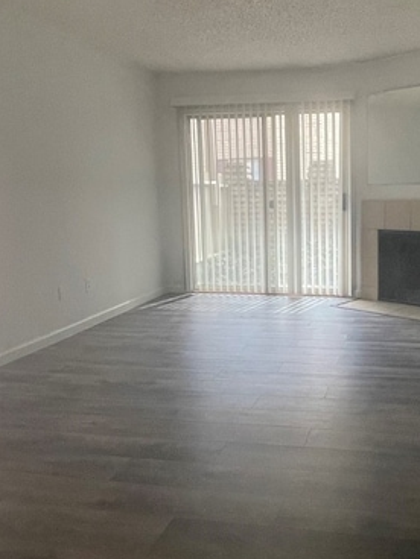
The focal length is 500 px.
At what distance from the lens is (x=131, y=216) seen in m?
5.39

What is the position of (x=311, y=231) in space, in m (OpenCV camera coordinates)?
(1.16, -0.54, 5.38)

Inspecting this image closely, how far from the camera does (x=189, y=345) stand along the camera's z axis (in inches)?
158

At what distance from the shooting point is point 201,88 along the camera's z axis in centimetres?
551

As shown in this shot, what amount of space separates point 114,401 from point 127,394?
0.11 metres

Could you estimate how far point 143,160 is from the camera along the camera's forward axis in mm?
5537

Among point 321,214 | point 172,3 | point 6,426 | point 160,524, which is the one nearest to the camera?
point 160,524

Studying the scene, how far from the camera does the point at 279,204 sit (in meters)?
5.45

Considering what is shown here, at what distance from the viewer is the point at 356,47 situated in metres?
4.30

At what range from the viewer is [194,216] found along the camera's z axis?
19.2 feet

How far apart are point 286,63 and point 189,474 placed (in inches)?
164

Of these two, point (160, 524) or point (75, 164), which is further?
point (75, 164)

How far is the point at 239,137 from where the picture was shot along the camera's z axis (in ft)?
18.0

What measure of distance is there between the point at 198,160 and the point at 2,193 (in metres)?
2.39

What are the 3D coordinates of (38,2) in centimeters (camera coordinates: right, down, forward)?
(-113, -194, 369)

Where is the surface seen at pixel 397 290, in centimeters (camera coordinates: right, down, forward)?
(196, 11, 485)

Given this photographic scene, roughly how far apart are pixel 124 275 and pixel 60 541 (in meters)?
3.59

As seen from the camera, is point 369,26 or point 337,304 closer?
point 369,26

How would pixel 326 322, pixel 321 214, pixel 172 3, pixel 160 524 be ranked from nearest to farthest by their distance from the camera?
1. pixel 160 524
2. pixel 172 3
3. pixel 326 322
4. pixel 321 214

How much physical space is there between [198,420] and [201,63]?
377 centimetres

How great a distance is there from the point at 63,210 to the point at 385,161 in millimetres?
3014

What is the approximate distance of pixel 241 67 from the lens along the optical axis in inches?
204

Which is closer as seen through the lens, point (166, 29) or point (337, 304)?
point (166, 29)
